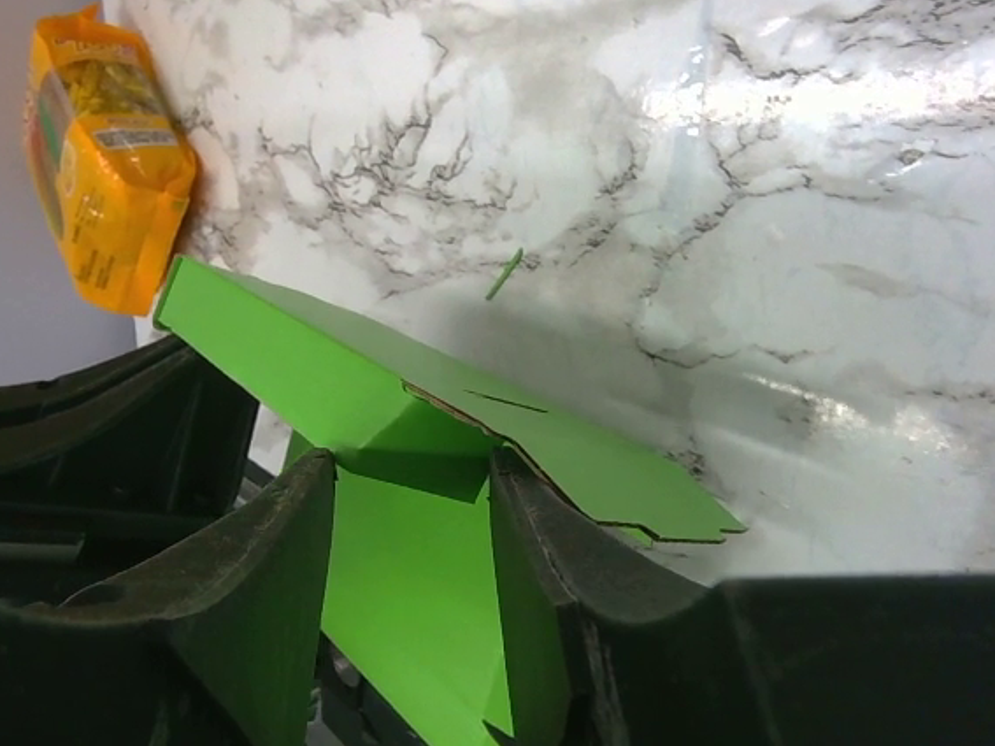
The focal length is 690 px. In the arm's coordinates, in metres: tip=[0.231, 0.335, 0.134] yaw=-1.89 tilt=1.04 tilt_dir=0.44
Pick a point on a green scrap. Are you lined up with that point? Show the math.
Green scrap: pixel (513, 264)
Spot straight below the gripper: (413, 464)
Offset right in the picture ≈ -0.079 m (measured parallel to the ground, though from here the point appears right of the landing spot)
Offset up in the picture ≈ 0.037 m
Picture right, in the arm's axes = (cos(yaw), sin(yaw)) = (cos(-1.89), sin(-1.89)) = (-0.314, -0.949)
Picture up, in the arm's axes = (-sin(yaw), cos(yaw)) = (0.949, -0.314)
Move = offset right × picture right + offset up × picture up = -0.079 × (-0.314, -0.949) + 0.037 × (0.949, -0.314) = (0.060, 0.063) m
New position = tip + move = (0.231, 0.335) + (0.060, 0.063) = (0.291, 0.398) m
Length of the move = √(0.060² + 0.063²) = 0.087 m
Lined up (within 0.02 m)? 0.087 ≥ 0.02, so no
